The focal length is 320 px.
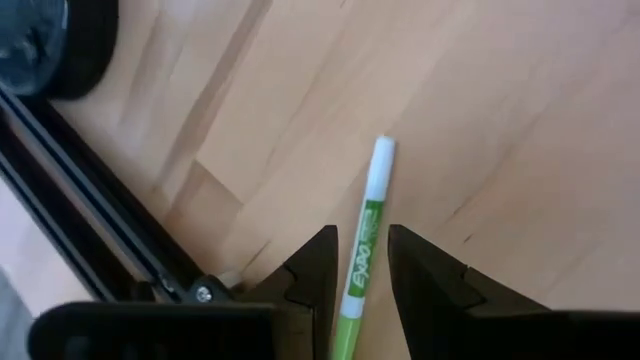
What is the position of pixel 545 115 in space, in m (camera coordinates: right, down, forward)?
(0.091, -0.028, 0.131)

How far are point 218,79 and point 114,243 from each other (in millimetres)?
144

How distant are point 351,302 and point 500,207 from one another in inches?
3.31

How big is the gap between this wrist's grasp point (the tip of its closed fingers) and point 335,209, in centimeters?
6.4

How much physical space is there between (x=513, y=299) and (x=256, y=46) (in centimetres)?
17.5

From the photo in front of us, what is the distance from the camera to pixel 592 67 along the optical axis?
0.124 metres

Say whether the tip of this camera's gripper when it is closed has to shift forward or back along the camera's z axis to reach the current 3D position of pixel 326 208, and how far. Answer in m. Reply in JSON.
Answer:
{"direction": "forward", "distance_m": 0.066}

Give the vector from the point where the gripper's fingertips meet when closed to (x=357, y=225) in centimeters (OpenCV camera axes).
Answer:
(0.8, 0.3, 5.9)

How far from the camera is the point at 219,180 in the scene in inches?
8.04

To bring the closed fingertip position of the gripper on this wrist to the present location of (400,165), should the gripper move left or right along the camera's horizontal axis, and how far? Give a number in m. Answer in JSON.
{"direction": "right", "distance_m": 0.027}

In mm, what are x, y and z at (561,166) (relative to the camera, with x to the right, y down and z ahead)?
(97, -7, 131)

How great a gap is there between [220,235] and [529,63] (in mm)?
188

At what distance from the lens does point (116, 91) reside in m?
0.237

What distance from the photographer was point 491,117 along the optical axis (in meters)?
0.139

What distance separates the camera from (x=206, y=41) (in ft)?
0.650

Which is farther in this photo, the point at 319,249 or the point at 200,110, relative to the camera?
the point at 200,110

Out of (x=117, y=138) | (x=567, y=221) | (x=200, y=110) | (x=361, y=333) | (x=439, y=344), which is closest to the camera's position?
(x=439, y=344)

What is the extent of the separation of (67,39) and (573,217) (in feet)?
1.019

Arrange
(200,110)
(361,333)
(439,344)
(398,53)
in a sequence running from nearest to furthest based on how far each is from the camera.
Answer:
(439,344) → (398,53) → (361,333) → (200,110)

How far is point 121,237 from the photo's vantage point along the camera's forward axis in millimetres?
222

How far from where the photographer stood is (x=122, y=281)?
23.2 cm

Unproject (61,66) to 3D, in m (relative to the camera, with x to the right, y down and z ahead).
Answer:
(-0.183, -0.082, 0.225)

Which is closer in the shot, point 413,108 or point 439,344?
point 439,344

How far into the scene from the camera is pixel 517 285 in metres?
0.141

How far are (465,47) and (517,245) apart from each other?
0.089m

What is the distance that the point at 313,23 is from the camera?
0.551 feet

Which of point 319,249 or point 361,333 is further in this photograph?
point 361,333
